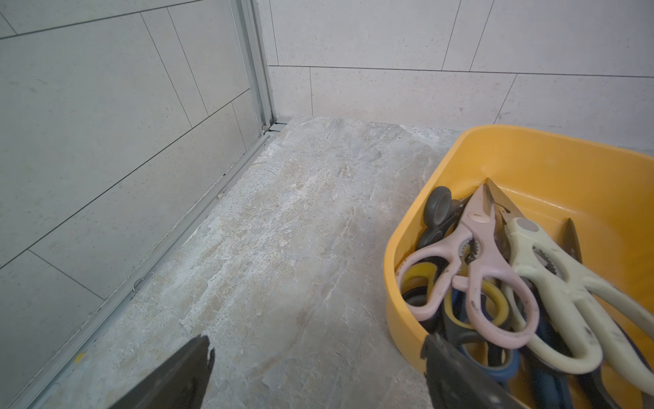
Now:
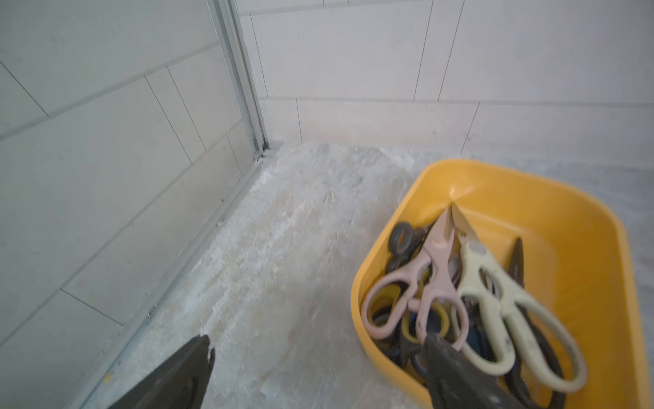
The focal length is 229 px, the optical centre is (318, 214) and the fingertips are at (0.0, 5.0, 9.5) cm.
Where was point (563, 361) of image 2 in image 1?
[651, 360]
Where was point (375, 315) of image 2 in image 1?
[406, 295]
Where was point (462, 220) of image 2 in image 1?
[502, 196]
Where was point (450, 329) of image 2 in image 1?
[510, 313]
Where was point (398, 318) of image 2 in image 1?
[441, 297]
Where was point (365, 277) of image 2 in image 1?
[397, 249]
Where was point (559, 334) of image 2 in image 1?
[650, 327]
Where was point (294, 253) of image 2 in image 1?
[304, 226]
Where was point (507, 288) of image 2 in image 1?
[572, 270]
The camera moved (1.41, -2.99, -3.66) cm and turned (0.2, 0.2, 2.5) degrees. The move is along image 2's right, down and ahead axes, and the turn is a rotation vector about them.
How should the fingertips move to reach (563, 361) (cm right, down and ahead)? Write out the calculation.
In image 1: (651, 360)
Lens distortion: small
Corrected for the turn = (651, 360) rotated by (-0.2, -0.2, -2.5) degrees = (655, 346)
Parallax in x = 655 - 563 = 92 px
Pixels from centre = 655 - 318 = 337 px
Depth = (focal length * move right - pixels from centre * move ahead) / parallax = (229 * 1.41 - 337 * (-3.66)) / 92 = (322.89 - (-1233.42)) / 92 = 1556.31 / 92 = 16.9 cm
Right of the camera ≈ 18.2 cm
Down from the camera ≈ 10.2 cm
From the fingertips = (right, down, depth) - fingertips = (18.2, 10.2, 16.9) - (0.0, 5.0, 9.5) = (18.2, 5.2, 7.4) cm
Between the fingers? no
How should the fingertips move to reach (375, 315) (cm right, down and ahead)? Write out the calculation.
In image 1: (406, 295)
Lens distortion: small
Corrected for the turn = (406, 295) rotated by (-0.2, -0.2, -2.5) degrees = (409, 292)
Parallax in x = 409 - 375 = 34 px
Pixels from centre = 409 - 318 = 91 px
Depth = (focal length * move right - pixels from centre * move ahead) / parallax = (229 * 1.41 - 91 * (-3.66)) / 34 = (322.89 - (-333.06)) / 34 = 655.95 / 34 = 19.3 cm
Right of the camera ≈ 4.8 cm
Down from the camera ≈ 8.0 cm
From the fingertips = (right, down, depth) - fingertips = (4.8, 8.0, 19.3) - (0.0, 5.0, 9.5) = (4.8, 3.0, 9.8) cm
Between the fingers? no
